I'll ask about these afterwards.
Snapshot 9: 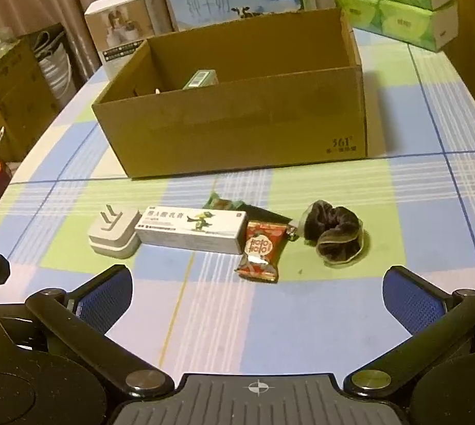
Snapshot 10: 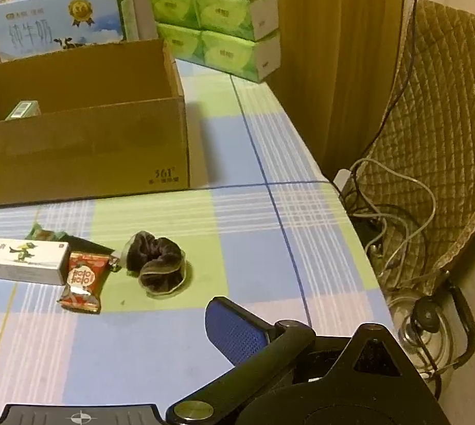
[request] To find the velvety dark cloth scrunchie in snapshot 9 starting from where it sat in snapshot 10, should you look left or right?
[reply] Right.
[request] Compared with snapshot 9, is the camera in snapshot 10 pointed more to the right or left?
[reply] Right.
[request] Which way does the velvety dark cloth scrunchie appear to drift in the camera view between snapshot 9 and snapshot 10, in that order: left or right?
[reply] Left.
